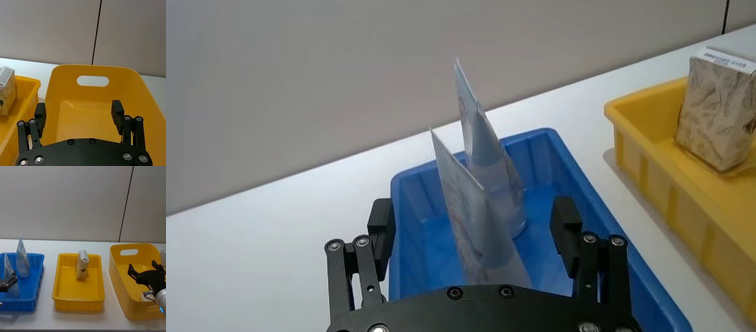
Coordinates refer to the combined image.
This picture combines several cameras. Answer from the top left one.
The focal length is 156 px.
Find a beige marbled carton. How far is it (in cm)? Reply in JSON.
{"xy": [4, 91], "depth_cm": 31.3}
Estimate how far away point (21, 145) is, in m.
0.13
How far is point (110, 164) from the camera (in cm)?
10.4
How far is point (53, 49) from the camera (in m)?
0.50
